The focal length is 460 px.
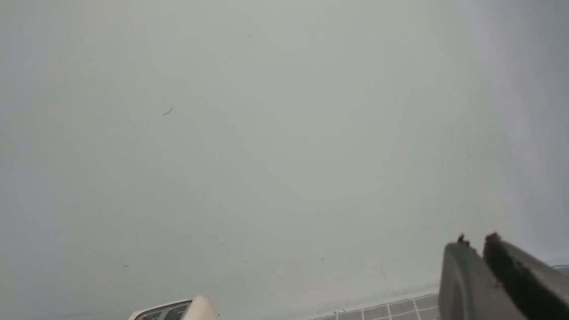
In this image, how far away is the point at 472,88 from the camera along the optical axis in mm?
787

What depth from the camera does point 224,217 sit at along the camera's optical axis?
0.872 metres

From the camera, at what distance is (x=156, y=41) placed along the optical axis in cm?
82.9

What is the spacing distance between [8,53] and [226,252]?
54.0cm

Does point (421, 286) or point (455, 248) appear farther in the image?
point (421, 286)

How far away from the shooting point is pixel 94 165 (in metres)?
0.877

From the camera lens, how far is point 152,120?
0.853m

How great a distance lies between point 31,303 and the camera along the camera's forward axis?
94.1 cm

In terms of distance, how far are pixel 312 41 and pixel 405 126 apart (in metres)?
0.220

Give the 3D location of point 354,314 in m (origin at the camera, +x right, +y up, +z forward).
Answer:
(0.131, -0.290, 0.862)

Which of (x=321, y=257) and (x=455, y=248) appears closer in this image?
(x=455, y=248)

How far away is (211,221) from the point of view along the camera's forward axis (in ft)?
2.875

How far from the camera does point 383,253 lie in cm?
85.3

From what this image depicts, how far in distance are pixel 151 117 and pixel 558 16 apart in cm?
71.5

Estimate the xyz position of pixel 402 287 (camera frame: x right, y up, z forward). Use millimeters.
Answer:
(220, -239, 861)

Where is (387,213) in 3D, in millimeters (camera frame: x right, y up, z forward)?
(189, -98, 840)

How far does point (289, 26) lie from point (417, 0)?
0.220 m

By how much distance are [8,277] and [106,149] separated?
1.123 ft

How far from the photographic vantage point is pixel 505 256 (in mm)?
99

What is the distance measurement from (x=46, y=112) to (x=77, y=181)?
0.138 meters

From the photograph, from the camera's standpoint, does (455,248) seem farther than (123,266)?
No
